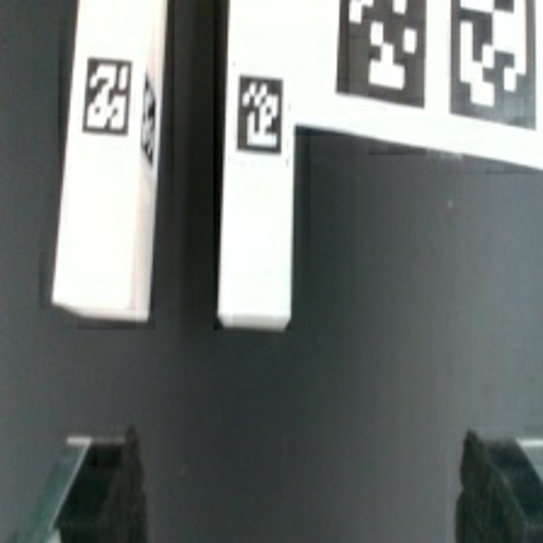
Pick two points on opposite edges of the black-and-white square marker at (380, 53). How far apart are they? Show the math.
Actual size ~ 4.7 cm
Opposite edges: (338, 53), (425, 53)
Size in pixels = 425 - 338 = 87 px
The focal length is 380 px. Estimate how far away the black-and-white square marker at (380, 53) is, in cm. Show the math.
Distance from the camera = focal length * actual size / size in pixels = 380 * 4.7 / 87 = 20.5 cm
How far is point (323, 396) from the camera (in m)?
0.187
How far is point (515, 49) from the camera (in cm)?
20.8
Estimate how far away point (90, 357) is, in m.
0.183
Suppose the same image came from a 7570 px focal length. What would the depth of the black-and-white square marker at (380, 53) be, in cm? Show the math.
Distance from the camera = focal length * actual size / size in pixels = 7570 * 4.7 / 87 = 409.0 cm
